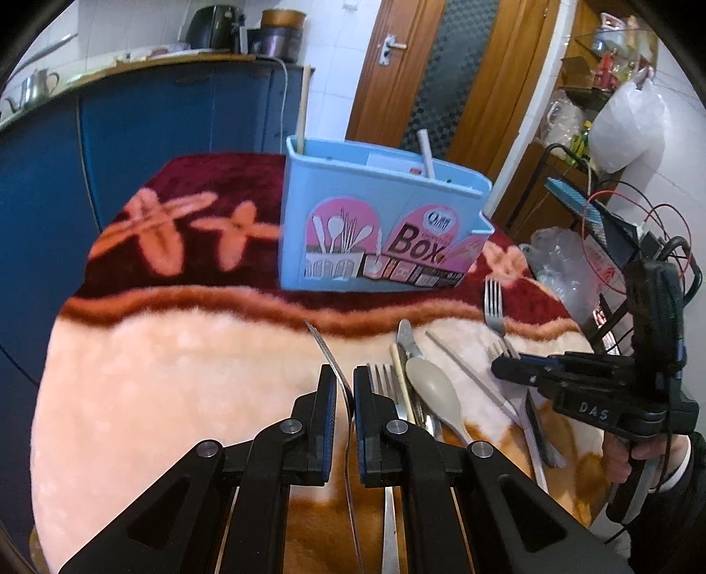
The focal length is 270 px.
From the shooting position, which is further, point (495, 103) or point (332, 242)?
point (495, 103)

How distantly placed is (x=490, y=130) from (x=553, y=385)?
1.447m

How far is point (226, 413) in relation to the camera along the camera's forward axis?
0.135 m

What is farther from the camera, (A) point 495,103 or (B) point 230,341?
(A) point 495,103

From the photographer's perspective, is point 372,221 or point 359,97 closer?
point 372,221

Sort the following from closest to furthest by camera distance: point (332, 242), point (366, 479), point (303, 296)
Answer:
1. point (366, 479)
2. point (332, 242)
3. point (303, 296)

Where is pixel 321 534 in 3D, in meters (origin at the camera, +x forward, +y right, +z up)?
(0.102, -0.013, -0.120)

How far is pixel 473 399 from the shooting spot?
0.177m

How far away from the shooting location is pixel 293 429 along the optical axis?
0.249 ft

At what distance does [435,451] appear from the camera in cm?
6.6

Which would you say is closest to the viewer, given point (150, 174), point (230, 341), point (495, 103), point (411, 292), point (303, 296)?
point (230, 341)

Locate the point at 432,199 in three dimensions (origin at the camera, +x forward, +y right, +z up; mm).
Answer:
(174, 59, 72)

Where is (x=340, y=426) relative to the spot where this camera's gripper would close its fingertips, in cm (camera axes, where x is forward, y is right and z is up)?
(1.7, -0.3, -3.8)

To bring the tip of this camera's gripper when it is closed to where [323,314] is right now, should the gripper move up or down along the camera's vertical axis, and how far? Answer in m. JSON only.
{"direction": "up", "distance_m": 0.026}

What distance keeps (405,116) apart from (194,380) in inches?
55.94

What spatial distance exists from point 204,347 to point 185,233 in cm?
13.6

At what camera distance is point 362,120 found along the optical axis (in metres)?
1.148

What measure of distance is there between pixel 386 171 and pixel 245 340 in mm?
141

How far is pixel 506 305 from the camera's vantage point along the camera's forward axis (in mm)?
263

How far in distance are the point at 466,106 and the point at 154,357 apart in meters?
1.511

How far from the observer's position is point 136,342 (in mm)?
144

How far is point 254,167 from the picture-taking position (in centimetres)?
35.5

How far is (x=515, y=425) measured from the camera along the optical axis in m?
0.166

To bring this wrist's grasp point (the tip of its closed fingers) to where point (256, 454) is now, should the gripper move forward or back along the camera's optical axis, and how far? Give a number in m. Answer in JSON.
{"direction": "back", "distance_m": 0.066}

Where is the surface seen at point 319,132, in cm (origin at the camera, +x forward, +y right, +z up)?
(131.8, -15.7, 95.8)

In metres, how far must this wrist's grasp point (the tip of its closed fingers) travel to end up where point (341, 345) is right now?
0.056

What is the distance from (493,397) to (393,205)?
16.0 centimetres
